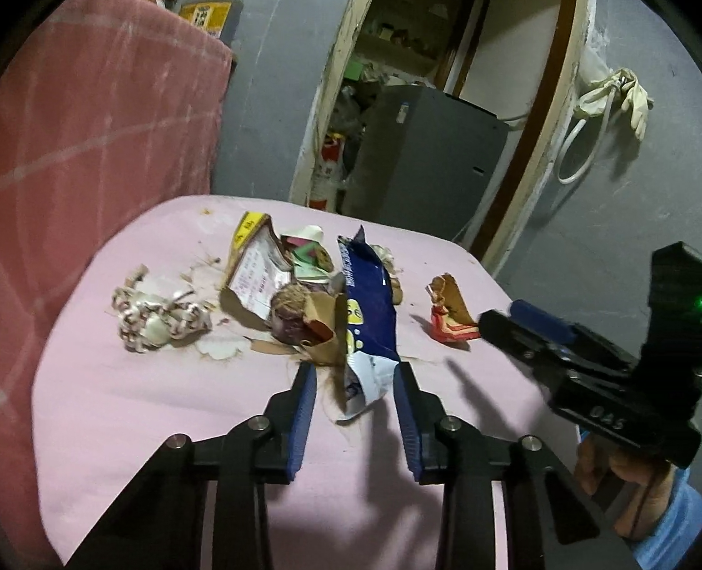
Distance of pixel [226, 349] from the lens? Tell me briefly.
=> Along the camera's viewing axis, pixel [226, 349] is 140 mm out.
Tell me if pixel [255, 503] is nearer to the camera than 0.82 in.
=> nope
